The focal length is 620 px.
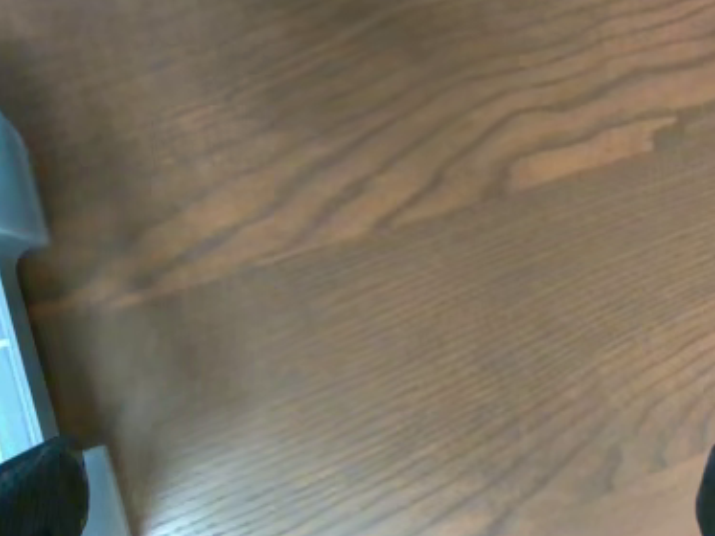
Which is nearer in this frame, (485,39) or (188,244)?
(188,244)

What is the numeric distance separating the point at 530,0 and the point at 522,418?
0.247 m

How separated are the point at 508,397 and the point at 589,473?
0.215ft

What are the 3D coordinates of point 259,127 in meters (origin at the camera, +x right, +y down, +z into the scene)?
(-0.052, -0.076, 0.337)

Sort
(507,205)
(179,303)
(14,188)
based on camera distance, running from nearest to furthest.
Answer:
(14,188), (179,303), (507,205)

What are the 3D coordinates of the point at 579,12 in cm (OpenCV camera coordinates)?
(13.7, -15.7, 37.1)

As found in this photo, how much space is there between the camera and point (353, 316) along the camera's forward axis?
33.5 cm

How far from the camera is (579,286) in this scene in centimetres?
35.5

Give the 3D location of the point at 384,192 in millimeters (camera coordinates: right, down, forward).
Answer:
(15, -42, 343)

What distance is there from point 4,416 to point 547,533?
0.280 meters

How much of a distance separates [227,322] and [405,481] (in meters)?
0.126

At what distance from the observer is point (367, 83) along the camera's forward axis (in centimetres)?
34.8

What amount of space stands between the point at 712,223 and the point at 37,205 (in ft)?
1.249

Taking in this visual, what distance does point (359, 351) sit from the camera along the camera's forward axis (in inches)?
13.13

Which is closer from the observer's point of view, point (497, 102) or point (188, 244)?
point (188, 244)

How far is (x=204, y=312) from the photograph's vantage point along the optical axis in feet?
1.063

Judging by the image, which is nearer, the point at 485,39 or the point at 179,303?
the point at 179,303

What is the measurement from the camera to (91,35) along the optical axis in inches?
12.93

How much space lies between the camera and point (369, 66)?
1.144ft

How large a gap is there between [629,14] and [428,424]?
10.99 inches

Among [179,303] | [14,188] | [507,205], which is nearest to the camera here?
[14,188]

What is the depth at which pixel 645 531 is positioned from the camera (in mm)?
348

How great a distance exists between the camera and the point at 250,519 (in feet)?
1.044
